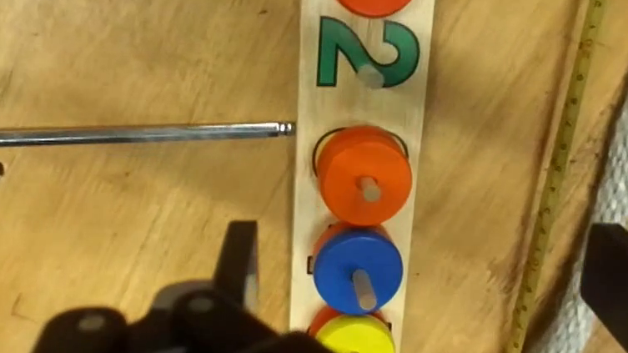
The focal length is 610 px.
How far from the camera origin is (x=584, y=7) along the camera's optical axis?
0.26m

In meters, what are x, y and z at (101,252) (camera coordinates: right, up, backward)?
(-0.095, -0.034, -0.274)

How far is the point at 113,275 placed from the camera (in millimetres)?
278

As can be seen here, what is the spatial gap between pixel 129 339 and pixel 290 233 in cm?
17.1

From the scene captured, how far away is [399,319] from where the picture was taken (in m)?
0.29

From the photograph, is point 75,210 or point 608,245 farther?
point 75,210

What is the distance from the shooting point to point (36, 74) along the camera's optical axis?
0.25m

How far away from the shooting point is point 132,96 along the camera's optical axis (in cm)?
25.3

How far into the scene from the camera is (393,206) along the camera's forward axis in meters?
0.25

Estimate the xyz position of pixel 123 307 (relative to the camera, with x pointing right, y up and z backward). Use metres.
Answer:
(-0.088, -0.061, -0.284)

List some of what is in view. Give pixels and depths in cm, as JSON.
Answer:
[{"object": "blue token", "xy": [344, 268], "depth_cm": 25.8}, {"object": "holder", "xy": [406, 110], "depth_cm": 25.6}, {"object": "honey-coloured table", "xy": [148, 51], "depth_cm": 24.7}, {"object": "yellow token", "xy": [372, 343], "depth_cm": 27.9}, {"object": "tape strip", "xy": [573, 93], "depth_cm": 25.6}]

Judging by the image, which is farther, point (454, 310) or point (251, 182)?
point (454, 310)

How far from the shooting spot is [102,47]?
9.64 inches

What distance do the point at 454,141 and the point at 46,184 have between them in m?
0.18

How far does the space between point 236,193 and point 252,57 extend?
0.06 m

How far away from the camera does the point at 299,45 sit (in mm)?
246

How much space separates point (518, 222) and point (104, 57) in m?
0.20

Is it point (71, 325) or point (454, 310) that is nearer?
point (71, 325)
